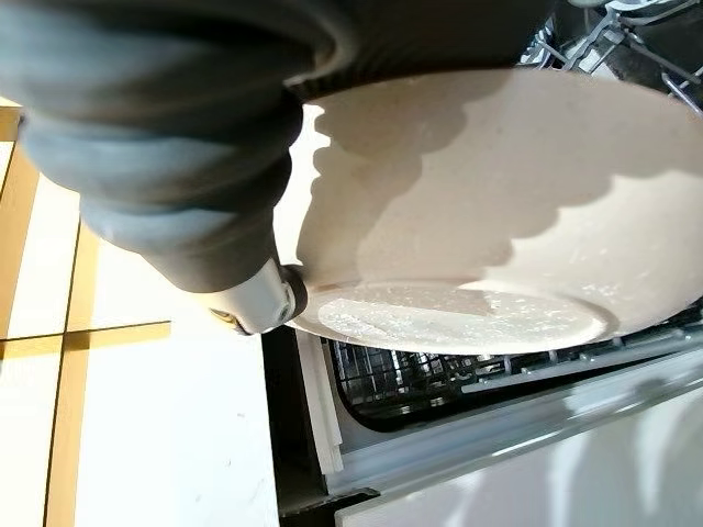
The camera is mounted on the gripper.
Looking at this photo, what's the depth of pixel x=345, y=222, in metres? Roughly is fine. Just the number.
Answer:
0.10
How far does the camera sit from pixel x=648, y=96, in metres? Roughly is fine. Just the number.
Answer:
0.08
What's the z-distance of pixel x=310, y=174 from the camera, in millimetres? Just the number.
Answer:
92
